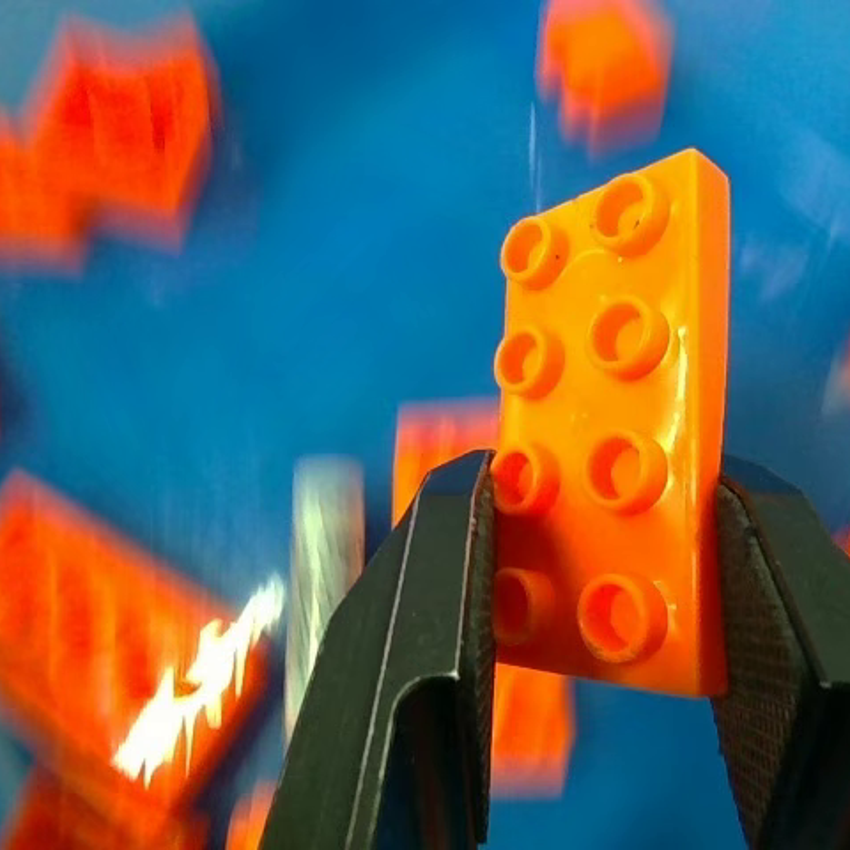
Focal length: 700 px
The length of the orange brick at (x=610, y=362) is what? In cm, please. -> 6.4 centimeters.
For my lab report, what is the width of the orange brick at (x=610, y=362)? In cm, please. -> 3.0 centimeters.
From this vantage point, how far off is the orange brick at (x=610, y=362)? In cm, please. -> 8.8 centimeters.
